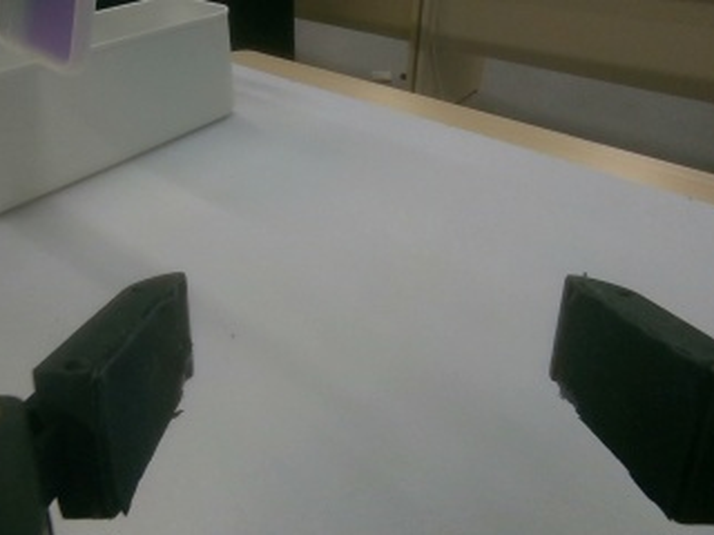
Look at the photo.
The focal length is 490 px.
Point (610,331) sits three inches from the camera.
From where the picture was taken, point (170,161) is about fifteen inches away.
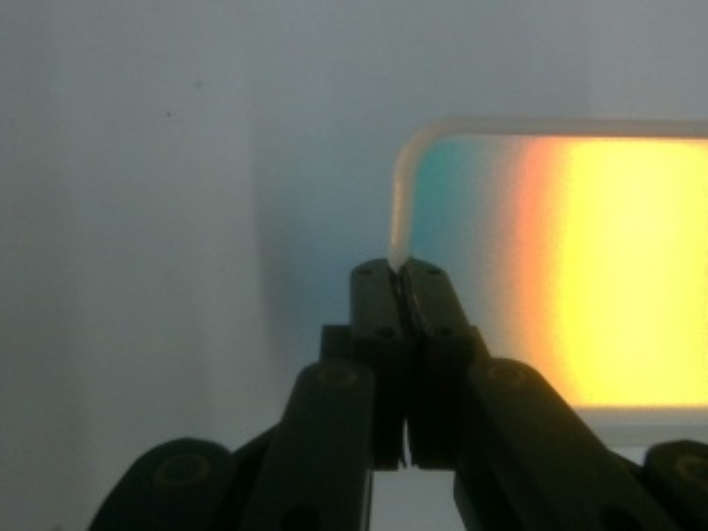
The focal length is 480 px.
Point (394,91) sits six inches from the camera.
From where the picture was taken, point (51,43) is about five inches away.
